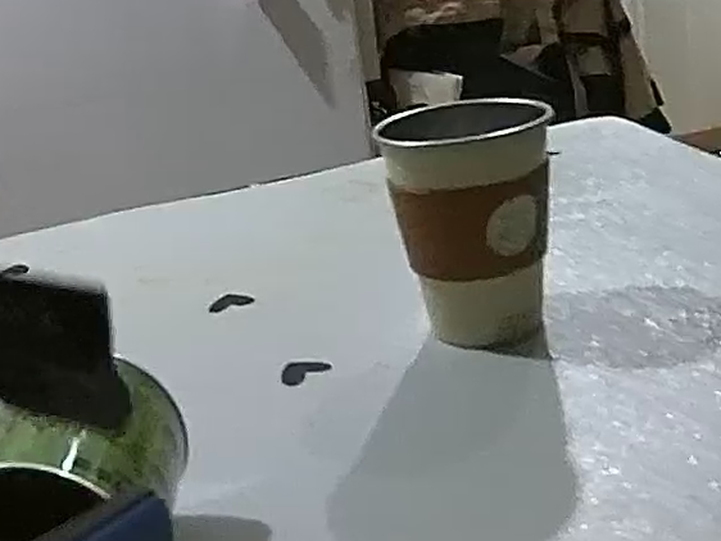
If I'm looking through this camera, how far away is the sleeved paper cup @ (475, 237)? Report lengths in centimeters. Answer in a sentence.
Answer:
The sleeved paper cup @ (475, 237) sits 42.3 cm from the camera.
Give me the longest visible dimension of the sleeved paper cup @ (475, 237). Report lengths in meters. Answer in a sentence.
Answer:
Measured end to end, the sleeved paper cup @ (475, 237) is approximately 0.121 m.
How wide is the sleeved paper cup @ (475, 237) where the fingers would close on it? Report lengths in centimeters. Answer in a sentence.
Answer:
Side to side, the width of the sleeved paper cup @ (475, 237) is about 6.9 cm.
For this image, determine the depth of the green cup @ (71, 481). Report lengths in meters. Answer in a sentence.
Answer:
The camera is separated from the green cup @ (71, 481) by 0.249 m.
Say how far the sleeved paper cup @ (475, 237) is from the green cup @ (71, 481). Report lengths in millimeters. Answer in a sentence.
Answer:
Measured point to point, the sleeved paper cup @ (475, 237) and the green cup @ (71, 481) are 220 mm apart.
